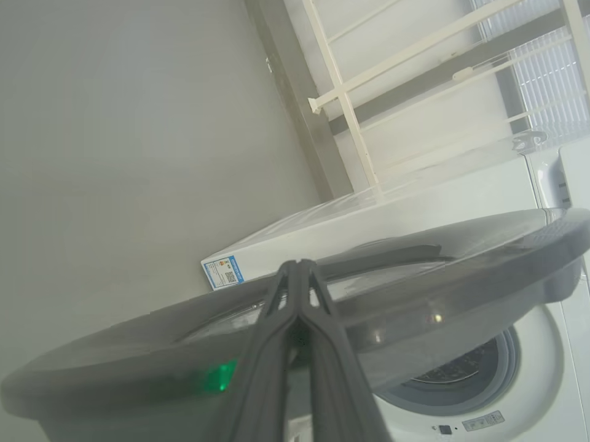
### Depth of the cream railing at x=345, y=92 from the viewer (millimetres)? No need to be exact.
About 1181 millimetres.

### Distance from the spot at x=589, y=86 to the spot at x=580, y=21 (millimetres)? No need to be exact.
Roughly 201 millimetres in a straight line.

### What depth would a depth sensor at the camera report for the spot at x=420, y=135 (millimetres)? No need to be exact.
Depth: 1189 millimetres.

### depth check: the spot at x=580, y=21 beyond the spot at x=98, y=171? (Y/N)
Y

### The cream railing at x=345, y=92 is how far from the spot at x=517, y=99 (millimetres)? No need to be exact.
Around 612 millimetres.

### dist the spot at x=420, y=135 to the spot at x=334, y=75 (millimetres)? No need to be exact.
That's roughly 417 millimetres.

